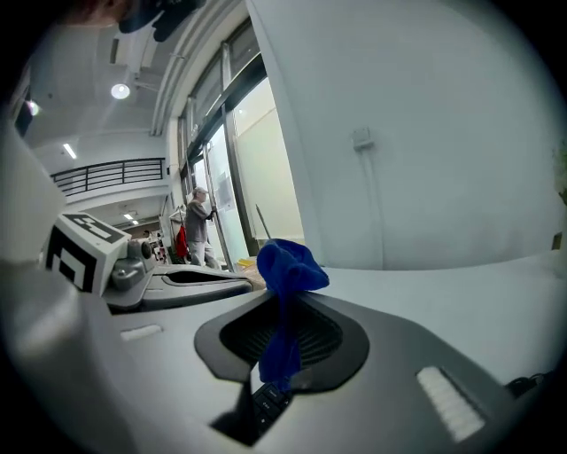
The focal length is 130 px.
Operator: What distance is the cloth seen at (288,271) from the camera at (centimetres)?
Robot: 10.4
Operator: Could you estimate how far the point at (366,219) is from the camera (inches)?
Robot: 20.3
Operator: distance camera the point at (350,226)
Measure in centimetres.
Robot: 56.3
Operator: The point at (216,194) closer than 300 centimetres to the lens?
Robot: Yes
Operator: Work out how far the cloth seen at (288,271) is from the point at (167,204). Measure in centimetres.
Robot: 518.9
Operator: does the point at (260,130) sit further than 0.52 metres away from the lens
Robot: Yes
